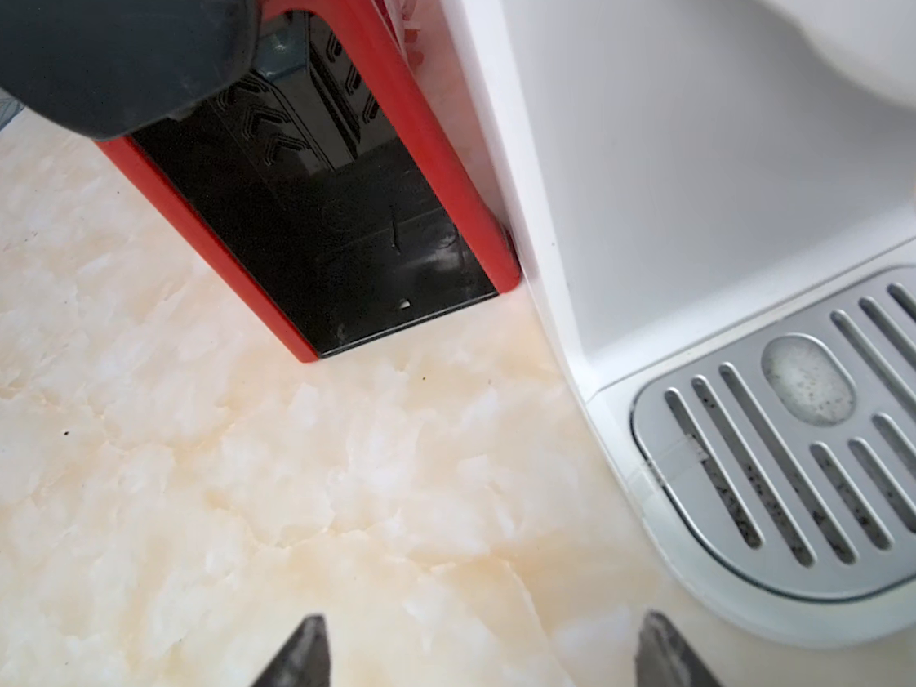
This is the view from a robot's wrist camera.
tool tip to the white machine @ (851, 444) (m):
0.120
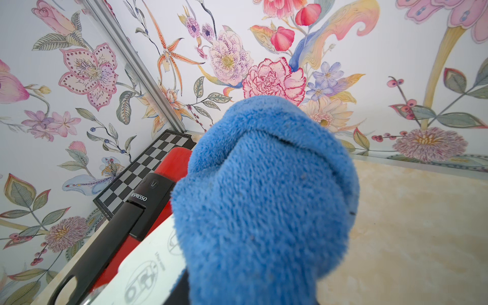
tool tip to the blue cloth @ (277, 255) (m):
0.048
